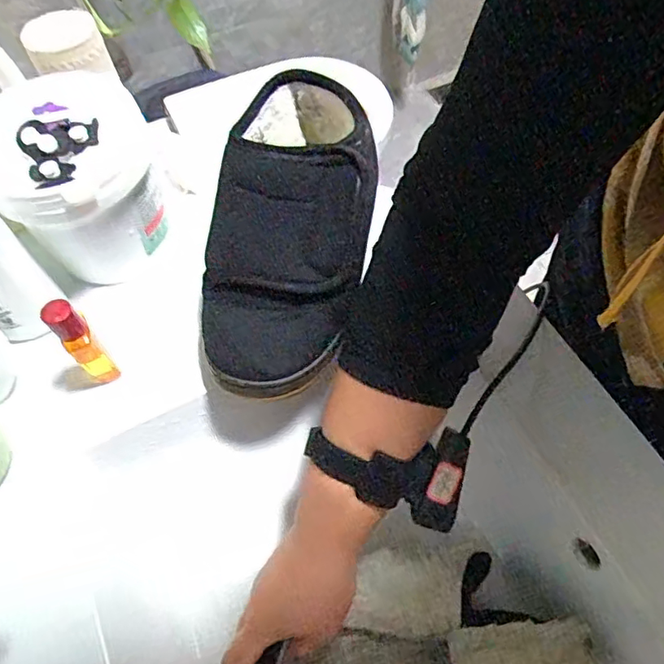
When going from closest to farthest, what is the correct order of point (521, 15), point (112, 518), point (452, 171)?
point (521, 15) → point (452, 171) → point (112, 518)

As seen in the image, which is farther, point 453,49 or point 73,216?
point 453,49

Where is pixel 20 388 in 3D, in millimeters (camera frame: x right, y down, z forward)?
(-243, 44, 424)

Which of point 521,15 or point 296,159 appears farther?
point 296,159

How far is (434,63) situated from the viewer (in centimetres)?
165.5

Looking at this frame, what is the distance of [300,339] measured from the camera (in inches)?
15.66

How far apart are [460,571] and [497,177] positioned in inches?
11.35

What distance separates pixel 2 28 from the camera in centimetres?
46.0

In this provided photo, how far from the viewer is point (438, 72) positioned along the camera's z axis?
1725 millimetres

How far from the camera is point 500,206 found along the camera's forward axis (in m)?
0.371

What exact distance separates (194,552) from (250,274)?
0.792 feet

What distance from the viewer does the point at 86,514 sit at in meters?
0.417

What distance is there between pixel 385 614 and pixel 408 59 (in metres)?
1.517

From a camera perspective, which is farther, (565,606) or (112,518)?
(112,518)

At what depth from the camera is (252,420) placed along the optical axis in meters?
0.460

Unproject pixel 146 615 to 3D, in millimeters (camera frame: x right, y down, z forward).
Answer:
(-145, 221, 423)

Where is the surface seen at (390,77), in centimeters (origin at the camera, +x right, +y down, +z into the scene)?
(17.4, -74.9, 160.0)

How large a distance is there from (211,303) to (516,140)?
9.32 inches

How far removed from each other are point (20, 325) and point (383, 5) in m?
1.395

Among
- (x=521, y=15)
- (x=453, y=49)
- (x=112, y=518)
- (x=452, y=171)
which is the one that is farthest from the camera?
(x=453, y=49)

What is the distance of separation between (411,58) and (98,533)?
151.5 cm

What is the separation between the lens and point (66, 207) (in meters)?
0.378

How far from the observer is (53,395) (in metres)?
0.431
